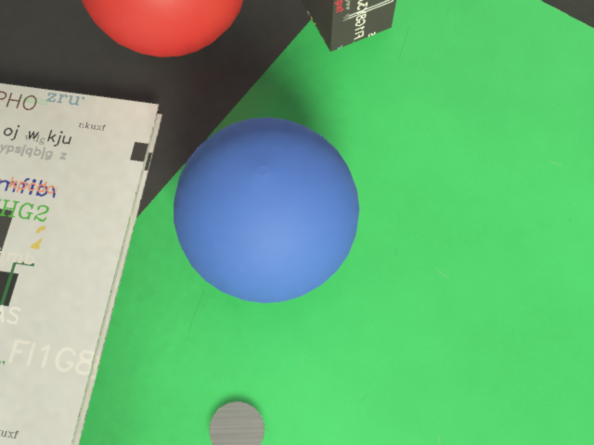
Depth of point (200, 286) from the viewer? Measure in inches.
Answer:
Roughly 11 inches
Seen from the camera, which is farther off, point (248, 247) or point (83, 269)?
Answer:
Point (83, 269)
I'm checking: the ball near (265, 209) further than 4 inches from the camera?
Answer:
Yep
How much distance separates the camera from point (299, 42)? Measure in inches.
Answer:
Roughly 13 inches
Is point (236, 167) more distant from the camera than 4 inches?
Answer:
Yep
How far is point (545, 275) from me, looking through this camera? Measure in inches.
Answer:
Roughly 12 inches
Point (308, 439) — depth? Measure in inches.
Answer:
Roughly 11 inches
